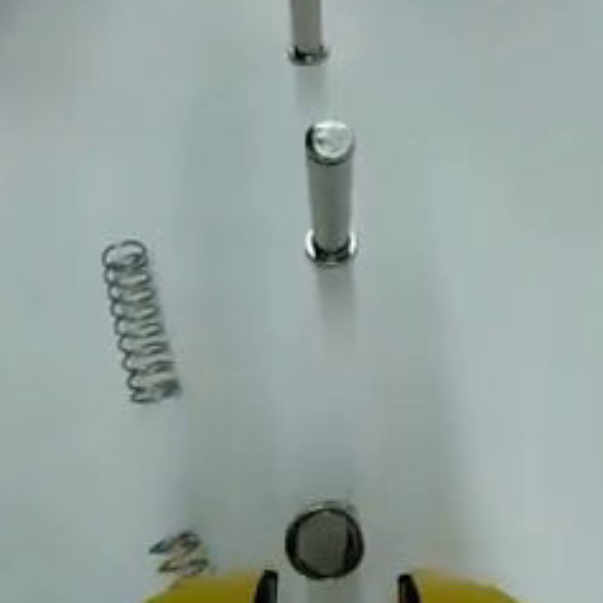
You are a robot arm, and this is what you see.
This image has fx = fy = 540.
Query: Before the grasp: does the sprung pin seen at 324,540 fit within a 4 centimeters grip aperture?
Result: yes
